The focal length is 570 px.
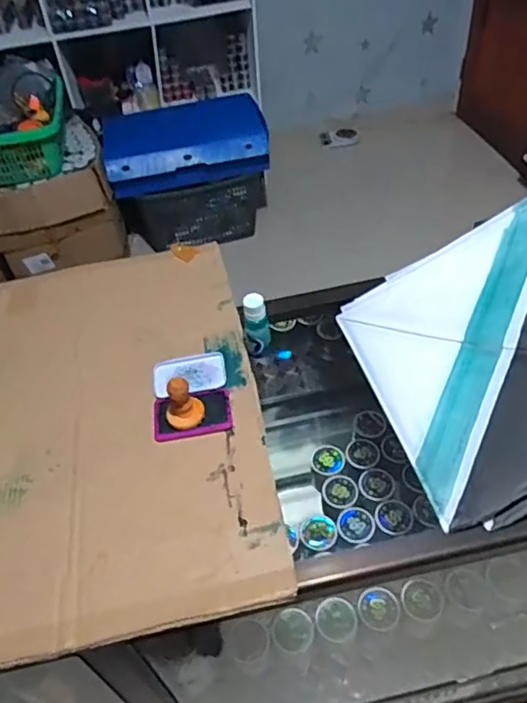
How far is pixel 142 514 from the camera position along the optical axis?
2.143 ft

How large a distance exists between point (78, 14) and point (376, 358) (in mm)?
2425

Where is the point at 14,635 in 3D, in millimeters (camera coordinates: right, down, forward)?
(-252, 286, 584)

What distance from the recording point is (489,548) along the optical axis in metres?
0.626

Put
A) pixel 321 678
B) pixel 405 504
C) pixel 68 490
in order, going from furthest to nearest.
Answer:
1. pixel 321 678
2. pixel 405 504
3. pixel 68 490

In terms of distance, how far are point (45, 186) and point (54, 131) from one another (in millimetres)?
203

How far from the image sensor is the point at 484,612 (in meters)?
0.803

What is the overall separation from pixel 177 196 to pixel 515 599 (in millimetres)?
1961

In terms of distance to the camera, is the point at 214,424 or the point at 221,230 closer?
the point at 214,424

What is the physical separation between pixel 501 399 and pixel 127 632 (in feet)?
1.588

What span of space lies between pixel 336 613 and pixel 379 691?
0.401 meters

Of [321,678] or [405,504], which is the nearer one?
[405,504]

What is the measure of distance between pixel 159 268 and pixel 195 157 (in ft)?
4.783

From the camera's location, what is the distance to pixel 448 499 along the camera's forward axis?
2.106 feet

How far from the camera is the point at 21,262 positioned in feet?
7.496

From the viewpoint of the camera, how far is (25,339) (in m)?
0.917

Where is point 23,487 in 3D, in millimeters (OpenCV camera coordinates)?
(-299, 168, 710)

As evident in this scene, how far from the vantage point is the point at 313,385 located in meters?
1.509

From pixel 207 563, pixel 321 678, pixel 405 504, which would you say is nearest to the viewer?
pixel 207 563

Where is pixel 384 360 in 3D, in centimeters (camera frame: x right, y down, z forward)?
(16.6, 1.2, 78.5)

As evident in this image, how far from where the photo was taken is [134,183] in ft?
7.218

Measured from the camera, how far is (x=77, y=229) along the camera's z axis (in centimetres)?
225.4

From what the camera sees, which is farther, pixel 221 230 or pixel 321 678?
pixel 221 230
